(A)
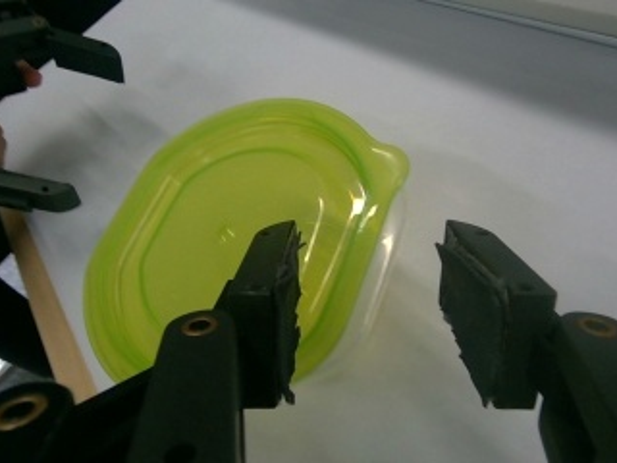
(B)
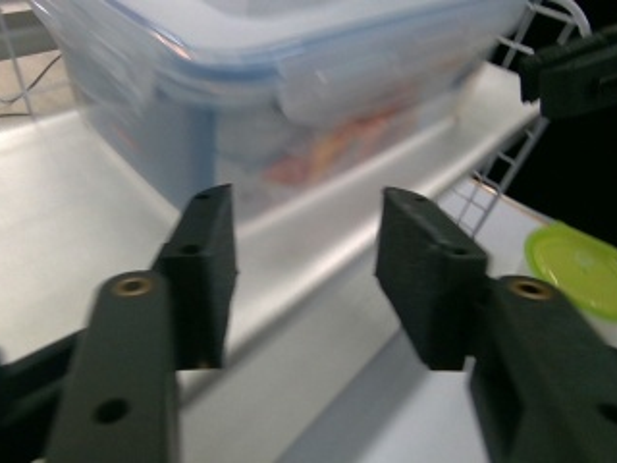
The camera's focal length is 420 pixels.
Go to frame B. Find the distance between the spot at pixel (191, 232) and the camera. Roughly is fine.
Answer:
From the lens, the spot at pixel (191, 232) is about 85 mm away.
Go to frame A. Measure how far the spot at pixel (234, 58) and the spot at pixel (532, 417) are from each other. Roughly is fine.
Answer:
The actual distance between the spot at pixel (234, 58) and the spot at pixel (532, 417) is close to 268 mm.
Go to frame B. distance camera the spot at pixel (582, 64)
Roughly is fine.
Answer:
The spot at pixel (582, 64) sits 190 mm from the camera.
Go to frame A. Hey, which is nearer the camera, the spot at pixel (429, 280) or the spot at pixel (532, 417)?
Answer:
Weighing the spot at pixel (429, 280) against the spot at pixel (532, 417) for camera distance, the nearer is the spot at pixel (532, 417).
